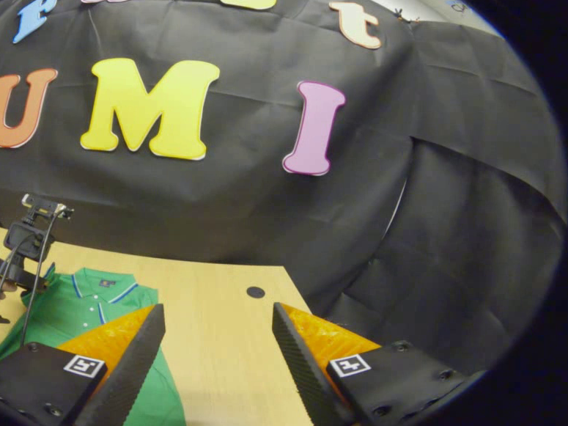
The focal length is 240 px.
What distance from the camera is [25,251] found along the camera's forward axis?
0.196 meters

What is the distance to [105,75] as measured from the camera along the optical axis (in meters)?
0.390

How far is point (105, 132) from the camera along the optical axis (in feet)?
1.481

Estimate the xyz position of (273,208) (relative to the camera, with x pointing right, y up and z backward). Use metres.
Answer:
(-0.032, 0.015, -0.706)

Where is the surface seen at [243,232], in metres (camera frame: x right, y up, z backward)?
(-0.122, -0.069, -0.710)

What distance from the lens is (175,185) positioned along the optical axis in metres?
0.573

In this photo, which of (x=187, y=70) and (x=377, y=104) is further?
(x=377, y=104)

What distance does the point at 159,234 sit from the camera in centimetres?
61.3

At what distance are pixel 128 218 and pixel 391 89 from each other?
1.023m

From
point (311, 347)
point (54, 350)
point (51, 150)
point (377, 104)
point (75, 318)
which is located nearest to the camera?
point (54, 350)

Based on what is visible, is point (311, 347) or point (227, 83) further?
point (227, 83)

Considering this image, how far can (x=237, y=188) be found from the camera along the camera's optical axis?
25.12 inches

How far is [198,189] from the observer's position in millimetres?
600

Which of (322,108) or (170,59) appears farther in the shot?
(322,108)

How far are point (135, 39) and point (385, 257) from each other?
1.196 metres

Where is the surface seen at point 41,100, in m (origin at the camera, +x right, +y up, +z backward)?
(-0.650, 0.381, -0.313)

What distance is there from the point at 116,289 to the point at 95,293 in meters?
0.060

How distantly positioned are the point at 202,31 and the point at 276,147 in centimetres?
46.0

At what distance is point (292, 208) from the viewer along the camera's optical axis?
2.388 ft

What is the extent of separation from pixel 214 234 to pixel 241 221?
0.093 metres

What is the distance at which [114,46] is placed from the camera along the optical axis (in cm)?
36.7

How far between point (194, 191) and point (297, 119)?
372 mm

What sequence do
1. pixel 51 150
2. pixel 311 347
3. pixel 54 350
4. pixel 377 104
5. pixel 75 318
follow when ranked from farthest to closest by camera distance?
pixel 377 104 > pixel 51 150 > pixel 75 318 > pixel 311 347 > pixel 54 350
